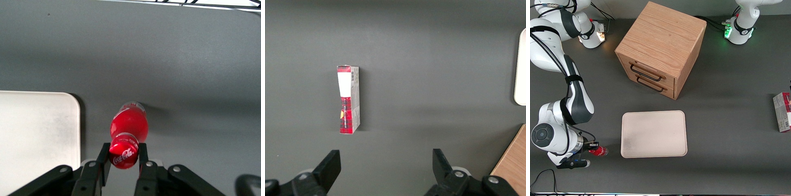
[request] What's the camera depth reading for the red cap near (123, 155)?
[reply] 132mm
[request] dist the red cap near (123, 155) to the point at (120, 67)?
[reply] 201mm
[request] What's the depth of the point at (108, 71) in this frame?
[reply] 302mm
[request] Along the viewing direction, how far away is the point at (64, 26)?
[reply] 294mm
[request] What is the distance between the camera and the point at (146, 33)?
[reply] 295mm
[request] Give an estimate of the distance between the point at (108, 71) and the point at (146, 33).
[reply] 100mm
